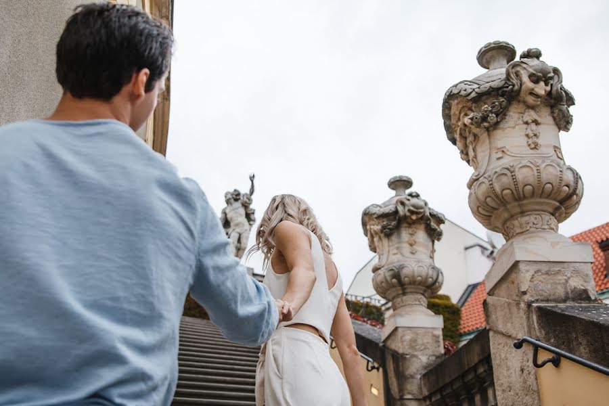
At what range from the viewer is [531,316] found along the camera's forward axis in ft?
11.3

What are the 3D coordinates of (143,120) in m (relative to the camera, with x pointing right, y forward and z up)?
(-0.35, 1.28, 0.18)

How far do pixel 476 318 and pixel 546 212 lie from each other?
2219 cm

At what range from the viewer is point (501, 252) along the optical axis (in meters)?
3.91

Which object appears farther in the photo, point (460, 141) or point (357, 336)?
point (357, 336)

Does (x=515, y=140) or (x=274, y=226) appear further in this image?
(x=515, y=140)

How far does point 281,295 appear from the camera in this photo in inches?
99.2

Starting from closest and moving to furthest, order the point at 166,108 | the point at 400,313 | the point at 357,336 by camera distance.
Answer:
the point at 400,313
the point at 357,336
the point at 166,108

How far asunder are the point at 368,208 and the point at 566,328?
3385 mm

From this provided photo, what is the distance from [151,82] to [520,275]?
2.98 meters

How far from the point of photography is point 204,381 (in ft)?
22.1

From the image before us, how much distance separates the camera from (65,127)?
3.67ft

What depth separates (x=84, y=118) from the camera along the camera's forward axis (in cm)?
117

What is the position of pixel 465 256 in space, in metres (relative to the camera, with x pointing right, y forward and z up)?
(9.15, 33.62, -3.02)

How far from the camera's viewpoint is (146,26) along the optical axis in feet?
3.98

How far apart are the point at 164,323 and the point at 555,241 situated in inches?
127

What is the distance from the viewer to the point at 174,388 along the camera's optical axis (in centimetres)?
114

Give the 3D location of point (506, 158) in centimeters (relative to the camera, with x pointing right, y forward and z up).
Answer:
(137, 400, 31)

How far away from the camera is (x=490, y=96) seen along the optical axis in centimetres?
427

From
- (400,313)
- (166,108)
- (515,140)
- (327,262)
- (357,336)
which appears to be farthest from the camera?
(166,108)

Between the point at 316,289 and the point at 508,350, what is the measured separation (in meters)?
1.81

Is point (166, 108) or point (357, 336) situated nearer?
point (357, 336)

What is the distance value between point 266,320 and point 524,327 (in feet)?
8.70
